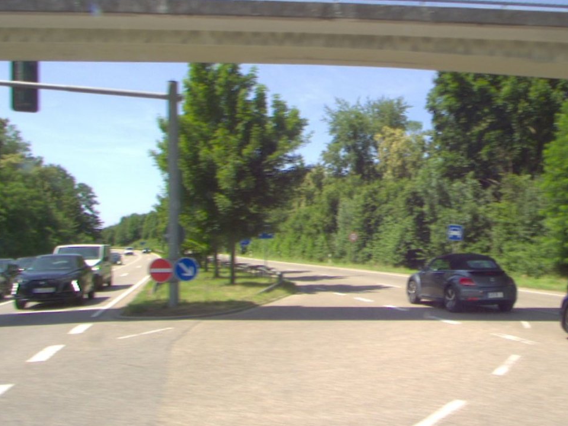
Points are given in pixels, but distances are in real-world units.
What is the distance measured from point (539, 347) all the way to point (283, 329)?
483 cm

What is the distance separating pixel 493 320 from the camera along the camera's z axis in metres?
12.5

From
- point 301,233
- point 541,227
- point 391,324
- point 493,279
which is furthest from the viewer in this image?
point 301,233

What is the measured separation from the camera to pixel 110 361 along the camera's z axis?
832cm

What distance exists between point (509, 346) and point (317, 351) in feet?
10.5

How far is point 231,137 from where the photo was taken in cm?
2242

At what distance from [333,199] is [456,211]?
1071 inches

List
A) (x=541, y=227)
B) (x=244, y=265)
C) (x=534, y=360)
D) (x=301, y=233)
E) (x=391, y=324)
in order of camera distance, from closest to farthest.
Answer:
(x=534, y=360), (x=391, y=324), (x=541, y=227), (x=244, y=265), (x=301, y=233)

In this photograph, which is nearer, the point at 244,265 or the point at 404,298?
the point at 404,298

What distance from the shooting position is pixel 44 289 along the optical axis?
17894 mm

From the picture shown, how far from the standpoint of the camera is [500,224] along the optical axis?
31.6 meters

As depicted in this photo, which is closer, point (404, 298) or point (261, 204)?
point (404, 298)

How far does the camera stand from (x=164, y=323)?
499 inches

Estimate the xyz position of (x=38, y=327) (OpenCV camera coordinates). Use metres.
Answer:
(-4.92, 2.27, 12.83)

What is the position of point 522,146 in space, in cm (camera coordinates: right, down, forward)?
(1324, -366, 3093)

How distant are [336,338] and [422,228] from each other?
29.9 meters

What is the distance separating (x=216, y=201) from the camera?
911 inches

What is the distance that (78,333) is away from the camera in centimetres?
1143

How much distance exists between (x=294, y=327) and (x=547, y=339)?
4858 mm

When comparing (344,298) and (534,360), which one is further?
(344,298)

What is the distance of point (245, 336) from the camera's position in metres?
10.4

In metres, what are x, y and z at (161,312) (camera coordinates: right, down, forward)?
(-2.82, 2.29, 14.43)

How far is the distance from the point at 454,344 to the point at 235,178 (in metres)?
14.2
